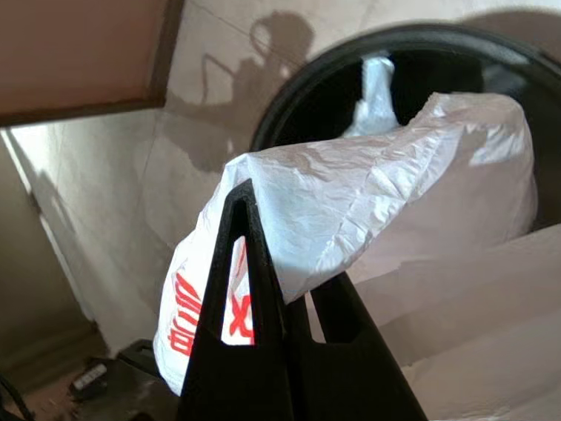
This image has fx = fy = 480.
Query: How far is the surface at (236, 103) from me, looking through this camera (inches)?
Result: 30in
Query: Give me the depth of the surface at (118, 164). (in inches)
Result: 40in
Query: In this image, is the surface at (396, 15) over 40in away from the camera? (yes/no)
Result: no
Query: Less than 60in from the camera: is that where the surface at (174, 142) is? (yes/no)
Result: yes
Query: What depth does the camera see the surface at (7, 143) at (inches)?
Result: 54in
